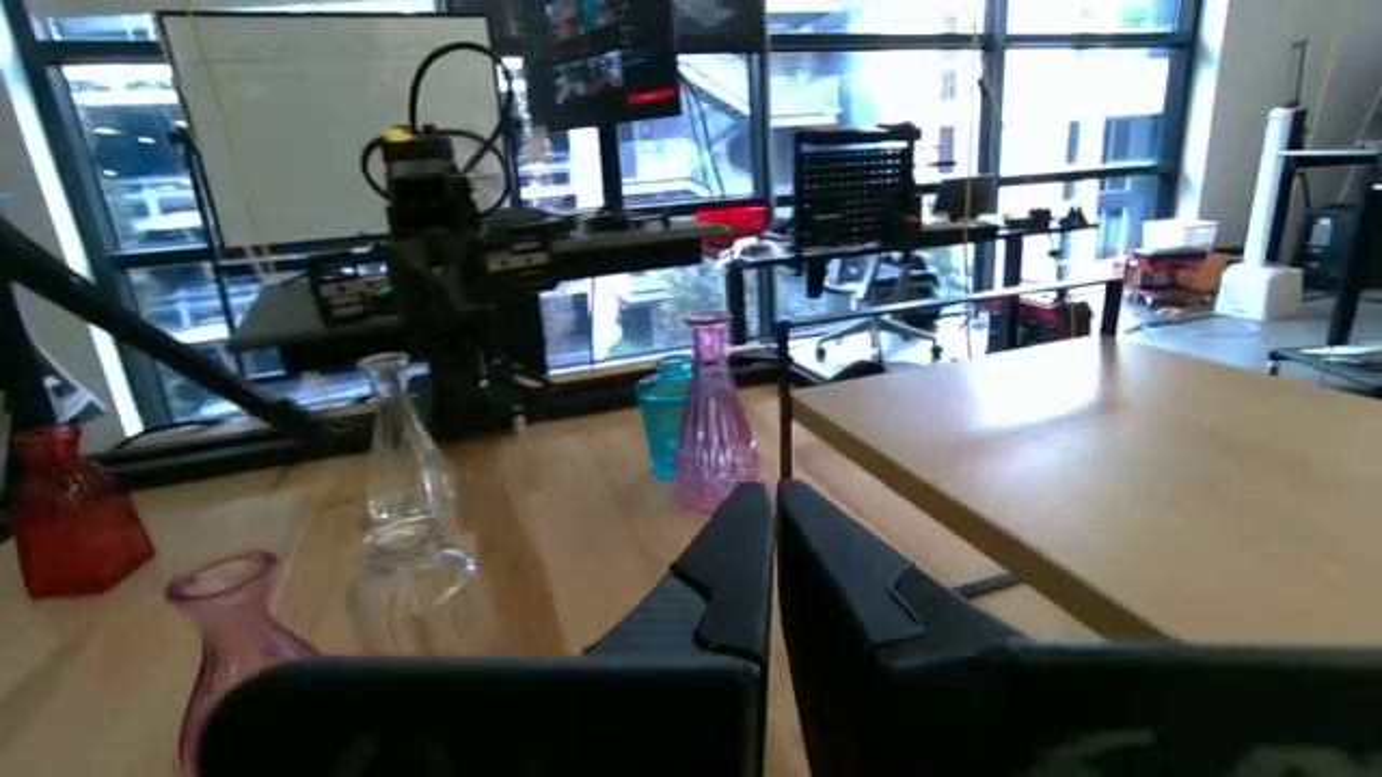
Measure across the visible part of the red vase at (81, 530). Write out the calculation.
Actual size ~ 11.6 cm
Edges: (64, 426), (92, 592)
Size in pixels = sqrt((92 - 64)**2 + (592 - 426)**2) = 168 px
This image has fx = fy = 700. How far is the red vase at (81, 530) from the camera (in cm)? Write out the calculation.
Depth = focal length * actual size / size in pixels = 700 * 11.6 / 168 = 48.3 cm
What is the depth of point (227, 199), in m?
2.845
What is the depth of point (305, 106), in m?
2.830
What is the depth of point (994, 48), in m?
3.942
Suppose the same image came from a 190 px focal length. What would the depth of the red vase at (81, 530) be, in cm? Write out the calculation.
Depth = focal length * actual size / size in pixels = 190 * 11.6 / 168 = 13.1 cm
